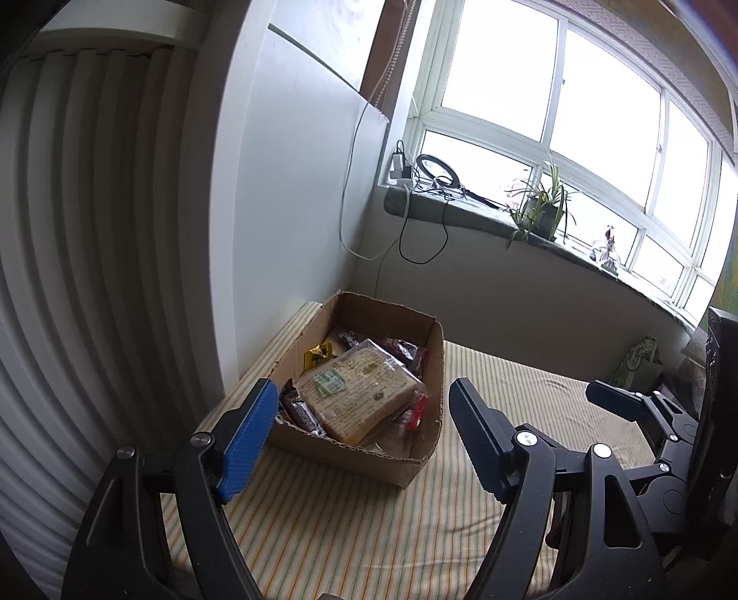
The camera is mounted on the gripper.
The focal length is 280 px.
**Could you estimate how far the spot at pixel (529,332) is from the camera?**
The camera is 32.1 in from the spot at pixel (529,332).

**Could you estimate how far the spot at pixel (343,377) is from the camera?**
The camera is 11.5 in from the spot at pixel (343,377).

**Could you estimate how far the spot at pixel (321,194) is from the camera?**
The camera is 16.7 in from the spot at pixel (321,194).

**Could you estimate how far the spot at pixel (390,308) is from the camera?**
The camera is 17.1 in from the spot at pixel (390,308).

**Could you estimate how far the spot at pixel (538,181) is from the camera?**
The camera is 47.9 in from the spot at pixel (538,181).

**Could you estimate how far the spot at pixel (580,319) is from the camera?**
The camera is 29.6 in from the spot at pixel (580,319).

